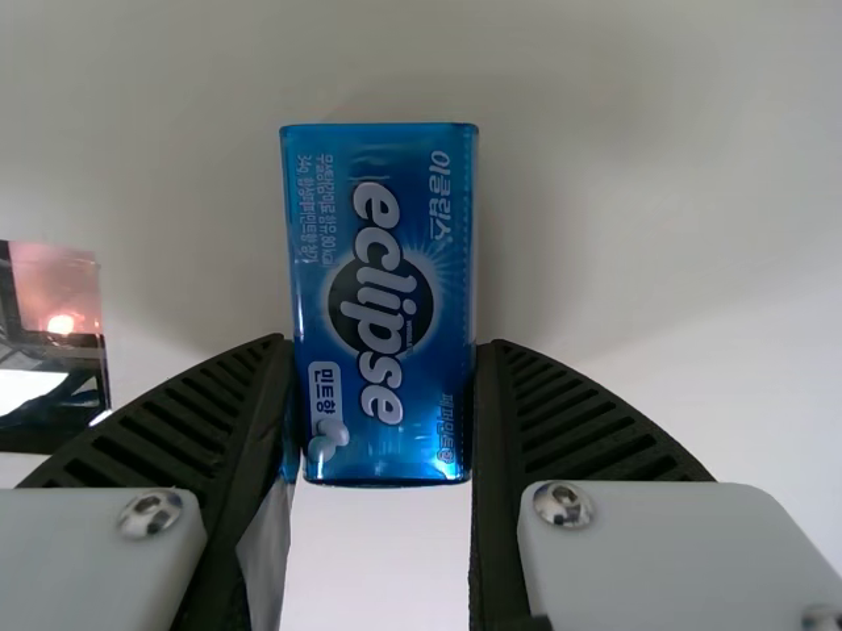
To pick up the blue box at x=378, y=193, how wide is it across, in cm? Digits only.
3.7
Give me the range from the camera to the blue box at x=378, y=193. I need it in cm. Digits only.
10.0
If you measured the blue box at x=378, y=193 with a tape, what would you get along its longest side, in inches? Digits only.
3.0
